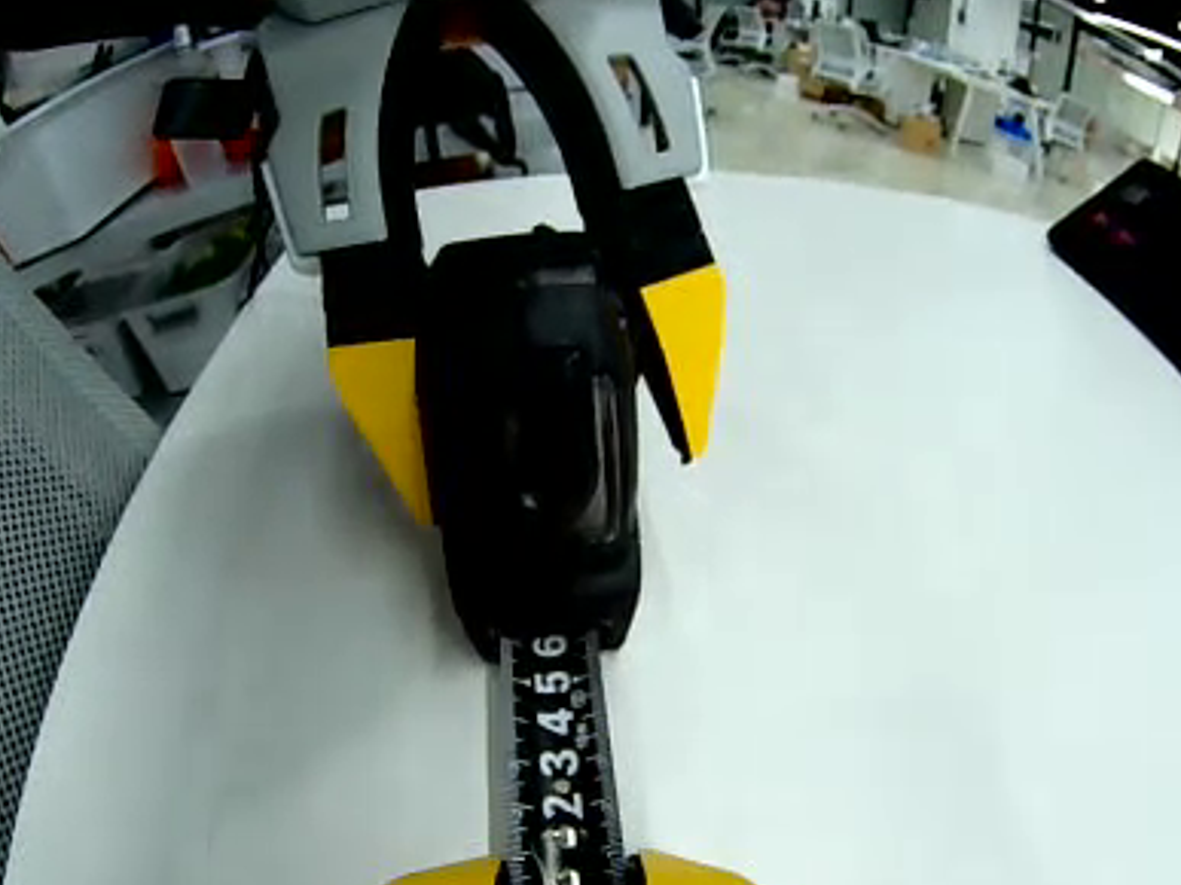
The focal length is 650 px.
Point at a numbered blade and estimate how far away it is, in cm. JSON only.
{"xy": [556, 828], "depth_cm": 11.9}
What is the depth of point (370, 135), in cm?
12.3
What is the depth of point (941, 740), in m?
0.14
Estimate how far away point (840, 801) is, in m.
0.13
